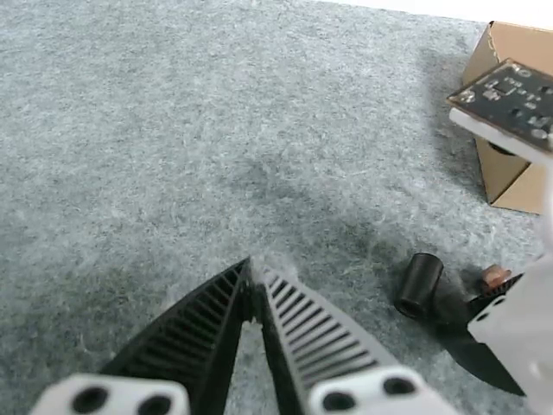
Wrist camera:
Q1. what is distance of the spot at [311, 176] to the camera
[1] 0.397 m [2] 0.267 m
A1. [2] 0.267 m

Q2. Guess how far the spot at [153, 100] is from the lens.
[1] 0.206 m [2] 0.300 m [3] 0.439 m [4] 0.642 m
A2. [2] 0.300 m

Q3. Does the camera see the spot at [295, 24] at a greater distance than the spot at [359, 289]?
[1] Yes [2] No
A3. [1] Yes

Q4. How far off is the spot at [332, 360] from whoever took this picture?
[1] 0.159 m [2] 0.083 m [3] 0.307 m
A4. [2] 0.083 m

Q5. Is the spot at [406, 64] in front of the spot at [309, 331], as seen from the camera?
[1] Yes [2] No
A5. [2] No

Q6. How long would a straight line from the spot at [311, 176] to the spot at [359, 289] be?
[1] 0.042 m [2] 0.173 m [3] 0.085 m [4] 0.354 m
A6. [3] 0.085 m

